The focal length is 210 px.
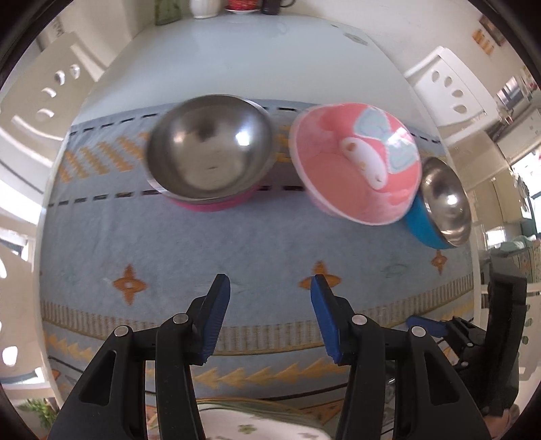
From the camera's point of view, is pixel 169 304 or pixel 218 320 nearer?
pixel 218 320

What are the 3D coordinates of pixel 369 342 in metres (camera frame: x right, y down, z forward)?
(0.036, 0.042, 0.060)

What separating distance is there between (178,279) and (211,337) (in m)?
0.12

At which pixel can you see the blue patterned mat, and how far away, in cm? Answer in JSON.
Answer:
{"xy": [236, 244], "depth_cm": 19.8}

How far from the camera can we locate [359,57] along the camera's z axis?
354 millimetres

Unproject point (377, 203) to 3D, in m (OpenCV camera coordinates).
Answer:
(0.118, -0.024, 0.204)

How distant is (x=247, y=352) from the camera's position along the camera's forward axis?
0.559ft

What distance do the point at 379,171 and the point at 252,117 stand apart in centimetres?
15.2

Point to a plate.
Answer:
(256,422)

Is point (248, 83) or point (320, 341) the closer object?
point (320, 341)

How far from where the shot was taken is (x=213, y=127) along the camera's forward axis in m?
0.18

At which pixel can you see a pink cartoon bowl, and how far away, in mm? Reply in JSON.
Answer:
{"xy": [355, 158], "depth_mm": 228}

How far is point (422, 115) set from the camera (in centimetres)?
31.9

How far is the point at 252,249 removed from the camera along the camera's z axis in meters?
0.20

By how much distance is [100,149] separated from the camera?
0.20m

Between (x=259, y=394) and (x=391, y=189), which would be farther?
(x=391, y=189)

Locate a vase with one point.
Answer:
(202, 6)

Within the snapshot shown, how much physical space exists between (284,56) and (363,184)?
0.971ft

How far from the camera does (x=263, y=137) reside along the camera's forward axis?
6.75 inches

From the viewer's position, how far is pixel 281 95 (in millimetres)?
263

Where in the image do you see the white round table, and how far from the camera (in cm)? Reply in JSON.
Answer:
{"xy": [236, 50], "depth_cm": 29.4}

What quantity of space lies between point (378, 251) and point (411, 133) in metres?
0.25
